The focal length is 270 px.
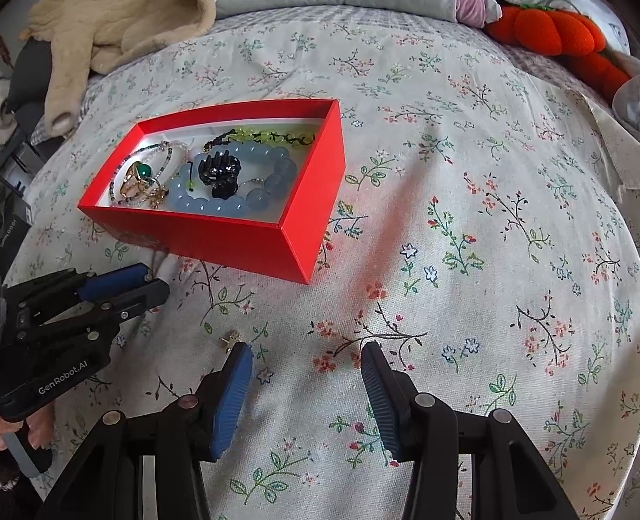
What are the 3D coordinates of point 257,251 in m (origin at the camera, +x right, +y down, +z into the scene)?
(-0.030, -0.004, 0.127)

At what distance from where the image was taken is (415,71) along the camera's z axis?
0.896ft

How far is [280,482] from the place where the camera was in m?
0.099

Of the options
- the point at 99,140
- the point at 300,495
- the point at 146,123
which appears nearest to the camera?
the point at 300,495

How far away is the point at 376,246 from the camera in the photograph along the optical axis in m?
0.158

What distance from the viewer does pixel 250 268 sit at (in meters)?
0.153

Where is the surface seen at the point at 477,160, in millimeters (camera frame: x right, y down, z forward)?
(128, -83, 185)

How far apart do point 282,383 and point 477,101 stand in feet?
1.173

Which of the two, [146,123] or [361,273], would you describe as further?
[146,123]

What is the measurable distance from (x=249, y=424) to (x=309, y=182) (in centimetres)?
12.3

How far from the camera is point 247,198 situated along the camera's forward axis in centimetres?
13.0

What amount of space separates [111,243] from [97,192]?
0.174 ft

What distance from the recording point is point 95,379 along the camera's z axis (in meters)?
0.136

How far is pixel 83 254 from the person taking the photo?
0.188m

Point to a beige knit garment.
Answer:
[109,29]

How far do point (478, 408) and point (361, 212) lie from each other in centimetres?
13.7

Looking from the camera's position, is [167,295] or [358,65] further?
[358,65]

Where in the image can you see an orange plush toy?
(555,29)

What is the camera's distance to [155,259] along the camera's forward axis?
0.586 ft

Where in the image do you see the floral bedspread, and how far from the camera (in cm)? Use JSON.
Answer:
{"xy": [493, 246], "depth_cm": 15.1}
